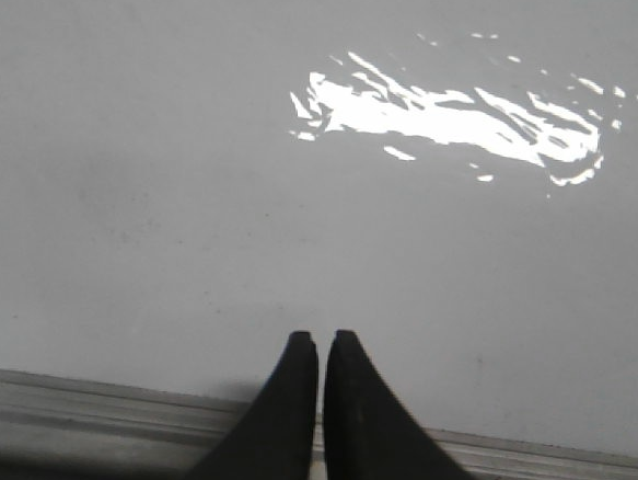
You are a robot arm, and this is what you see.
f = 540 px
1. So how far is the whiteboard at x=195, y=195 from the surface at x=120, y=12 in inches? Tell me briefly.
~2.3 inches
2. How far does the whiteboard at x=195, y=195 lie from the point of view of this shot in inches? Tell me briefly.
It's about 6.0 inches away.
3. How far apart, point to point, are the surface at x=11, y=147 and the surface at x=311, y=295 in inches? Tell me briefly.
Around 3.5 inches.
4. How far is the surface at x=37, y=461 to the surface at x=549, y=148 in inches? Tell me briefly.
That's roughly 6.5 inches.
